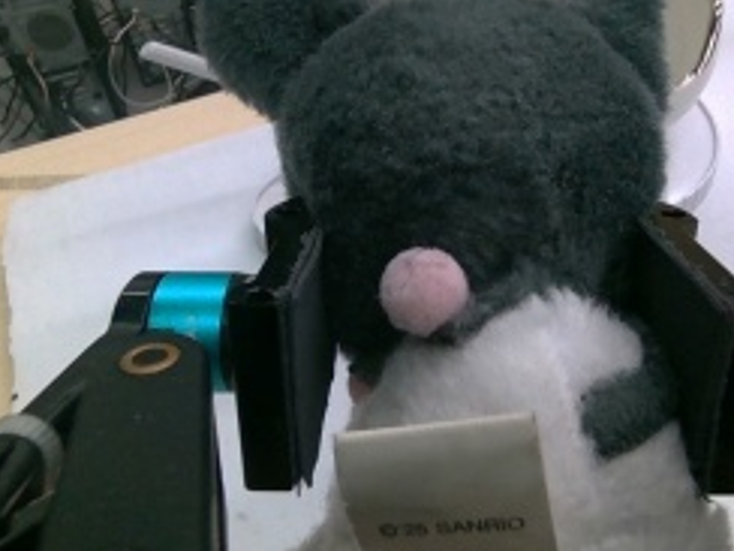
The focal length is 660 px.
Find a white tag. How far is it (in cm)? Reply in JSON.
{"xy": [443, 483], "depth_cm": 6.4}
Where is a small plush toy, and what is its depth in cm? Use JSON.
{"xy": [458, 100], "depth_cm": 7.9}
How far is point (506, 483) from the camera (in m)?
0.06
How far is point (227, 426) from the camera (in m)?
0.23
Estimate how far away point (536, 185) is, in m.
0.08
